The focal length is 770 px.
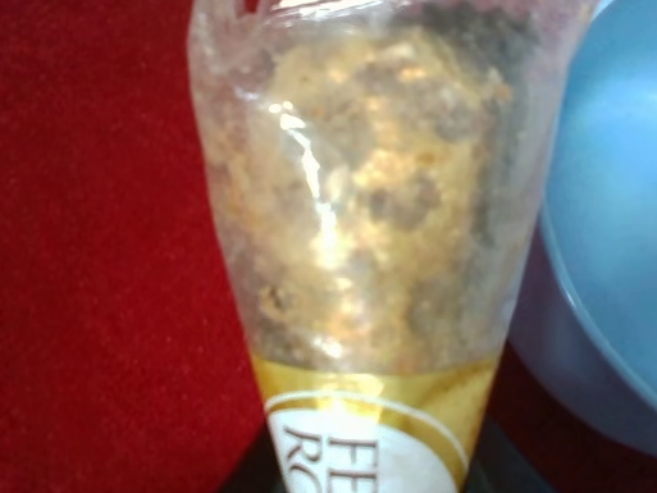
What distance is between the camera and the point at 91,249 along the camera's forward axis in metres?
0.191

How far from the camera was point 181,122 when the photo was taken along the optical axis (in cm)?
20.3

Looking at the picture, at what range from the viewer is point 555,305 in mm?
151

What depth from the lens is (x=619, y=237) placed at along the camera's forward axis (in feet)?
0.689

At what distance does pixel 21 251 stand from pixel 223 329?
5.1cm

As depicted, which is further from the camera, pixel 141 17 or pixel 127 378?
pixel 141 17

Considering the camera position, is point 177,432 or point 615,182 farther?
point 615,182

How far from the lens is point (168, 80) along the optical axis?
206 mm

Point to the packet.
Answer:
(383, 206)

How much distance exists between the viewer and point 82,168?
0.196 meters

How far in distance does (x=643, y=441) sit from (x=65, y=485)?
0.125 m

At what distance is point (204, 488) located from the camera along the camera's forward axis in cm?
17.9

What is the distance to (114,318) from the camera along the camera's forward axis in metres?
0.187

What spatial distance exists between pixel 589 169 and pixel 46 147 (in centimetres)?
14.2

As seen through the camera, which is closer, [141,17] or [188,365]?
[188,365]

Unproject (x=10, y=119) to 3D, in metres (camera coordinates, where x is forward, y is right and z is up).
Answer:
(0.197, -0.078, 0.031)

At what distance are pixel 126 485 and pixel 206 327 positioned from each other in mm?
40

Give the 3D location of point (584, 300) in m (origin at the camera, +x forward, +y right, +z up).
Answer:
(0.204, 0.068, -0.014)
